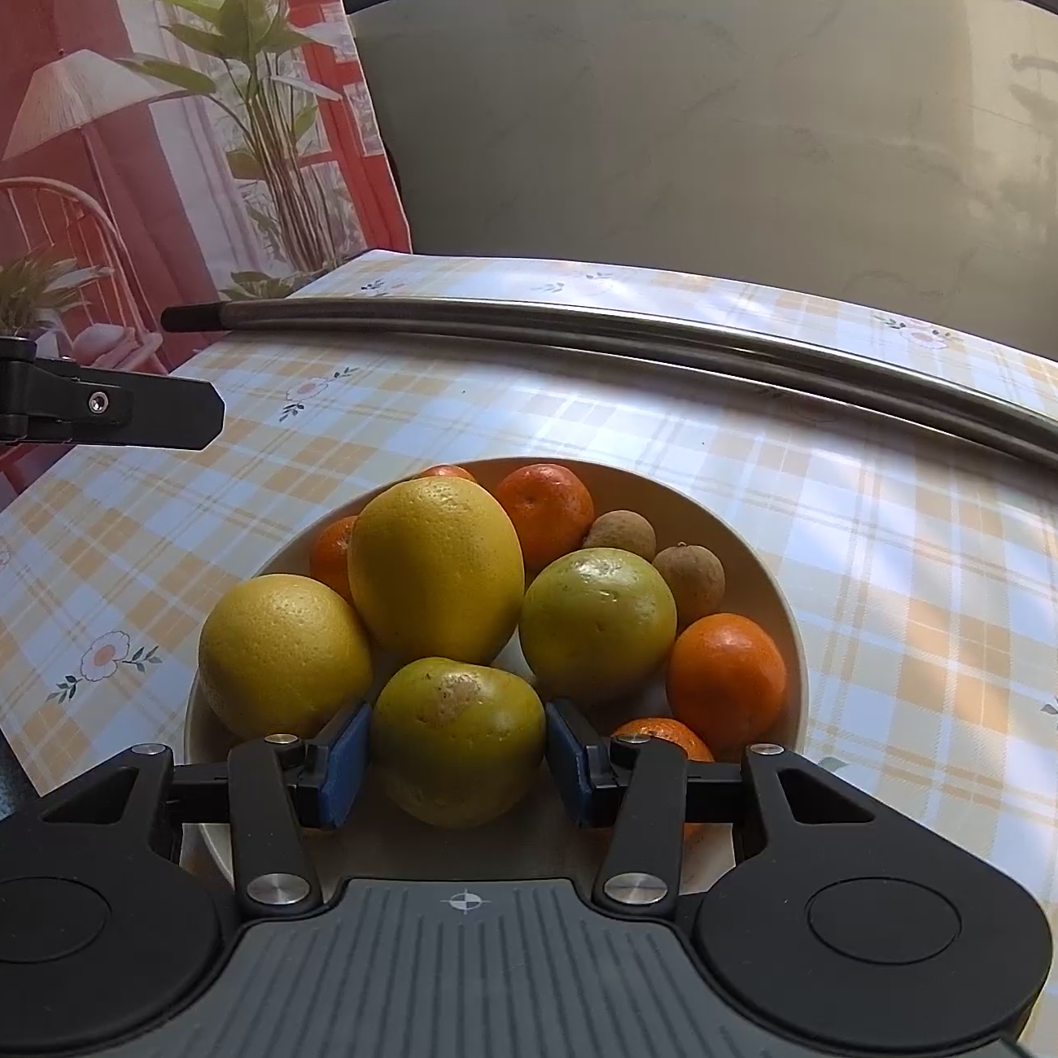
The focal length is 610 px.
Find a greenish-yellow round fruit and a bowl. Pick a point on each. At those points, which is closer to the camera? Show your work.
Greenish-yellow round fruit: pixel (456, 736), depth ≈ 12.2 cm
Bowl: pixel (533, 839), depth ≈ 16.1 cm
Depths: 12.2 < 16.1
Closer to the camera: greenish-yellow round fruit
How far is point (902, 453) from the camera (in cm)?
24.3
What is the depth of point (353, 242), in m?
0.947
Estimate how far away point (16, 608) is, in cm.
30.3
